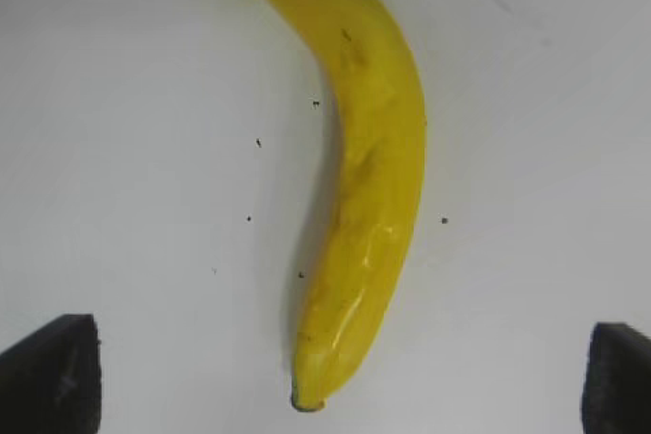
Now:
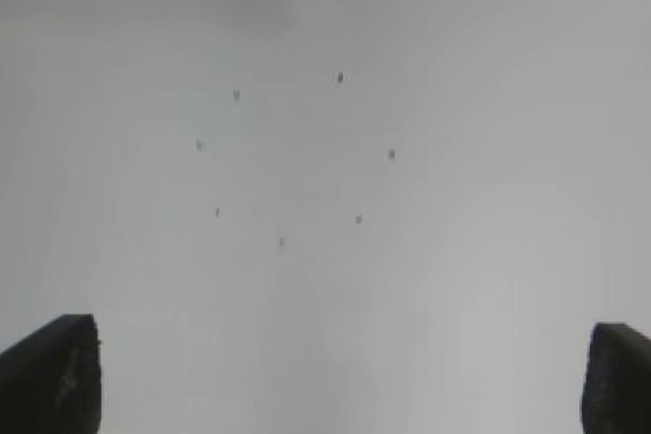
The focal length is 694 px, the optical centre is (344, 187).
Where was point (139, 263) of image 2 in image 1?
[117, 280]
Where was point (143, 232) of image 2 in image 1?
[135, 249]
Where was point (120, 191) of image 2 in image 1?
[127, 198]
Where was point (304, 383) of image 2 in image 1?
out of view
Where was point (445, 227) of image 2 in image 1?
[447, 345]
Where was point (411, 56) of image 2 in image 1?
[473, 164]
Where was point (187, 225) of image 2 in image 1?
[186, 257]
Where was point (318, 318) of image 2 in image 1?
[286, 398]
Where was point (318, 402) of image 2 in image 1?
out of view
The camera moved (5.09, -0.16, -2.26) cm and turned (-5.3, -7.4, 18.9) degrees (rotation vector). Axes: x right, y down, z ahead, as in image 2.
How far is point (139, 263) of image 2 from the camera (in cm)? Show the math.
Match in image 1: (117, 280)
Lens distortion: small
With the camera's turn undone = (117, 280) rotated by (5.3, 7.4, -18.9) degrees = (243, 266)
Parallax in x = 243 - 139 = 104 px
Pixels from centre = 243 - 344 = -101 px
Depth = (focal length * move right - pixels from centre * move ahead) / parallax = (694 * 5.09 - (-101) * (-2.26)) / 104 = (3532.46 - 228.26) / 104 = 3304.2 / 104 = 31.8 cm
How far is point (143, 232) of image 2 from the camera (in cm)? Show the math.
Match in image 1: (135, 249)
Lens distortion: small
With the camera's turn undone = (135, 249) rotated by (5.3, 7.4, -18.9) degrees = (249, 233)
Parallax in x = 249 - 143 = 106 px
Pixels from centre = 249 - 344 = -95 px
Depth = (focal length * move right - pixels from centre * move ahead) / parallax = (694 * 5.09 - (-95) * (-2.26)) / 106 = (3532.46 - 214.7) / 106 = 3317.76 / 106 = 31.3 cm
